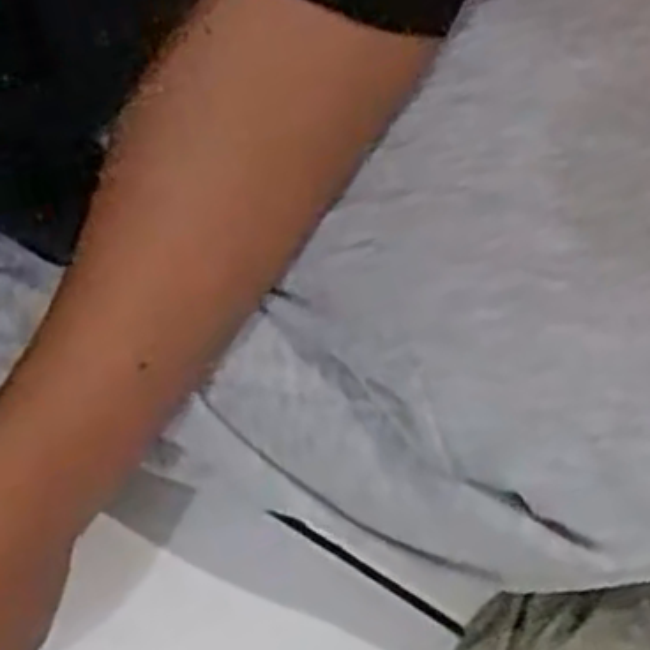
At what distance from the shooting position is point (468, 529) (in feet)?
1.166

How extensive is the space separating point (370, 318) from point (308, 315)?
2.8 centimetres

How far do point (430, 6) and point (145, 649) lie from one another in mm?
254

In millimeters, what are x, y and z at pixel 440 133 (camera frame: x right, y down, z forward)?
(32, -54, 342)

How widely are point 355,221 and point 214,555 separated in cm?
16.9

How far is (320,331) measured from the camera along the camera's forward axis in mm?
361

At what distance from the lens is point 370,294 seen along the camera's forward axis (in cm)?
34.4

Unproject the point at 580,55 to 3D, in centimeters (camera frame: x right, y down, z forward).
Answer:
(7.4, -7.8, 35.5)

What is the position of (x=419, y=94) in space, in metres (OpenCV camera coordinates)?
(0.027, -0.066, 0.349)

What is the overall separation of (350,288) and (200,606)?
0.548 ft

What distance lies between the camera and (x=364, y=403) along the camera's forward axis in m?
0.358

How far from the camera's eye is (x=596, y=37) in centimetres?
35.9

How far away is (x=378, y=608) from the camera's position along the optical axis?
1.494 ft

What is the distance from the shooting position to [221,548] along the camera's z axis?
0.460 meters

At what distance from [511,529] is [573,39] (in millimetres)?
143

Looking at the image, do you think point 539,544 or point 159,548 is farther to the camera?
point 159,548

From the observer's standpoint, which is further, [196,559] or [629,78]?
[196,559]

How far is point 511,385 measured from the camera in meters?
0.330

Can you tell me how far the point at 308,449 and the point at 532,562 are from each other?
75mm

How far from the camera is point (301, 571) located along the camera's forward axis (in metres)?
0.459
